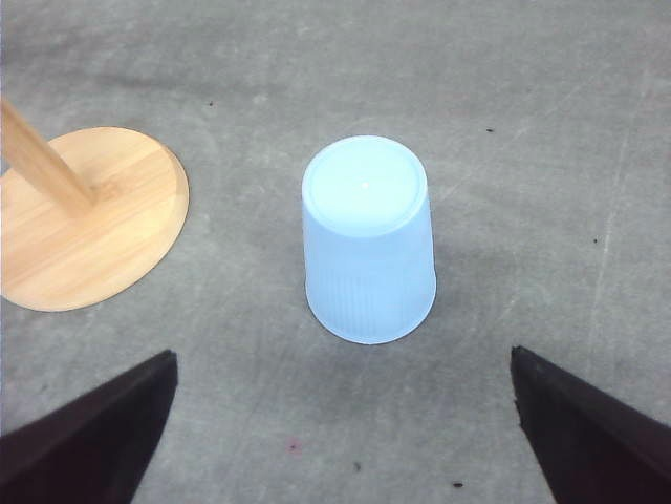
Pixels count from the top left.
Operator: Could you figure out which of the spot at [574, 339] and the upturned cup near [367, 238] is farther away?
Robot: The spot at [574, 339].
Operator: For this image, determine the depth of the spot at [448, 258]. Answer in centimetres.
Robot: 31.4 cm.
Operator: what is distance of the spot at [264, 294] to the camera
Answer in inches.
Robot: 12.2 in.
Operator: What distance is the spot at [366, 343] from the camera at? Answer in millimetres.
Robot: 290 mm.
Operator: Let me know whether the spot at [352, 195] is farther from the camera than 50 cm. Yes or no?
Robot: No.
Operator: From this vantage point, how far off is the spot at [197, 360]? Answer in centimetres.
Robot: 29.2 cm.
